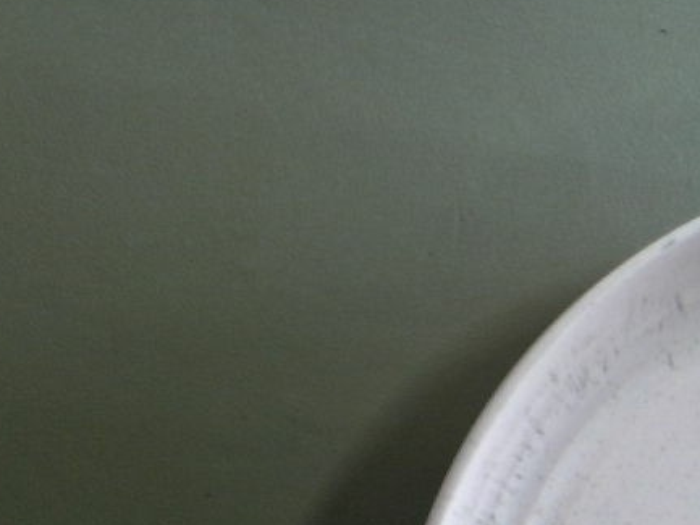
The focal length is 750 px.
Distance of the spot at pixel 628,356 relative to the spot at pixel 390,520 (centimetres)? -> 6.6cm
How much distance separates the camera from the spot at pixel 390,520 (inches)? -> 6.9in
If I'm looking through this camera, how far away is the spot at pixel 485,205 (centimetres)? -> 18.0cm
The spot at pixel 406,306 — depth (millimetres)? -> 177mm
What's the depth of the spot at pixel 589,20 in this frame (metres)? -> 0.185m
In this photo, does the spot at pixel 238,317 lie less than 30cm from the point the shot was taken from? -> Yes
